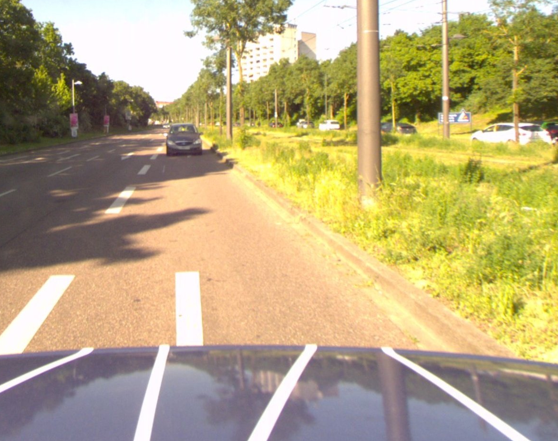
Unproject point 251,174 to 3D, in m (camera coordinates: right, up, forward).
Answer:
(-0.87, 1.27, 12.38)

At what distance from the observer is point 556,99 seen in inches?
1809

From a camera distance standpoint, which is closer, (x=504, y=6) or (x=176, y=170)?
(x=176, y=170)

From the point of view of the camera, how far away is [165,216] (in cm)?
776

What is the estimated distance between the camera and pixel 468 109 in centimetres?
5075

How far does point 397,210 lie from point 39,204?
6.97 meters

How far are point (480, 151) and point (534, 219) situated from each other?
1406 centimetres

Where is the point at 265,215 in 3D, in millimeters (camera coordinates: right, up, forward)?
(-324, 92, 7995)

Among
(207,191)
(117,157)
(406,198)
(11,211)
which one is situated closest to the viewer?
(406,198)

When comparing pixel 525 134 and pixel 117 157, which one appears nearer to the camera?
pixel 117 157

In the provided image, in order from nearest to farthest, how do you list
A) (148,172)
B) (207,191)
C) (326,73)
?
(207,191) → (148,172) → (326,73)

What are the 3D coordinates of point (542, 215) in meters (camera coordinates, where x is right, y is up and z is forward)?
(3.26, 0.17, 6.90)

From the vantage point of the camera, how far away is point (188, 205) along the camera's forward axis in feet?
28.6

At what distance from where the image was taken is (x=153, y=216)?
765 centimetres

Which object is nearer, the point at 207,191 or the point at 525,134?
the point at 207,191

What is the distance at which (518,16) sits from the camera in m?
20.5

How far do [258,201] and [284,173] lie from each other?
1.46 metres

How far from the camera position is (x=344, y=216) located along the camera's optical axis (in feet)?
22.0

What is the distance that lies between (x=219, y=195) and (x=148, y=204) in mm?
1766

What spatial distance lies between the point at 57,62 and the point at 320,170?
170ft

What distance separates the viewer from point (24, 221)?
7.15 metres

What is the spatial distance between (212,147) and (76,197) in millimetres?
15503

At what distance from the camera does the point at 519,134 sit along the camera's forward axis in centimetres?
2217
